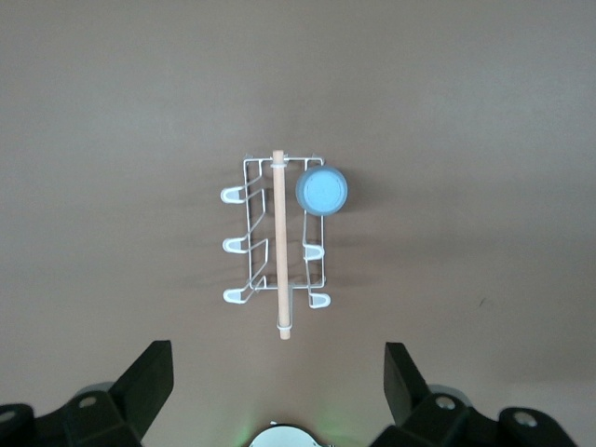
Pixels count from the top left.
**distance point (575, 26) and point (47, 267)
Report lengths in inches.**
About 38.7 inches apart.

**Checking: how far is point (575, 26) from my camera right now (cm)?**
Roughly 57.1 centimetres.

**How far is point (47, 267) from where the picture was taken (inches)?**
Maybe 25.6 inches.

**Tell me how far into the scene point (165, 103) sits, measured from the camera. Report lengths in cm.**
Roughly 59.3 centimetres.

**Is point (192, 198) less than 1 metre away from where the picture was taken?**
Yes.

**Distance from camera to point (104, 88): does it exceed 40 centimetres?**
Yes.

